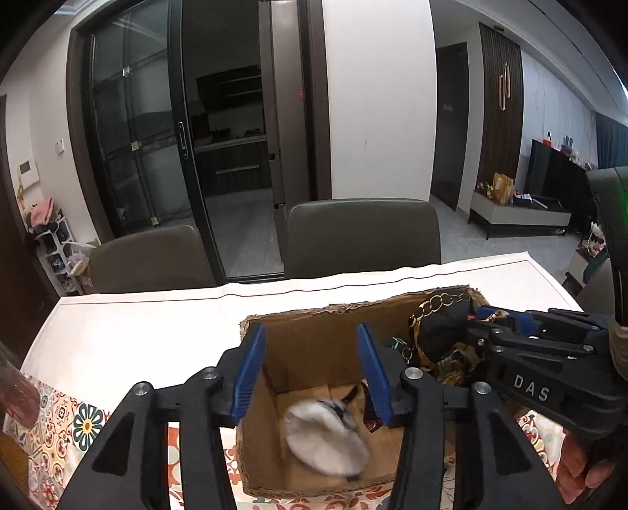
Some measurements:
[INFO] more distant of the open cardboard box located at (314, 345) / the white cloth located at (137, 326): The white cloth.
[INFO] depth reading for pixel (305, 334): 8.5 in.
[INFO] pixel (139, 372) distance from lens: 11.7 in.
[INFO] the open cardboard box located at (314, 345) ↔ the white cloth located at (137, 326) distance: 15.1 in.
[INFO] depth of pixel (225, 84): 91.6 in.
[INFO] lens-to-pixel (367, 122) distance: 39.5 in.
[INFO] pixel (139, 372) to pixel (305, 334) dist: 12.3 in.
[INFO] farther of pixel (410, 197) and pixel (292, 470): Pixel (410, 197).
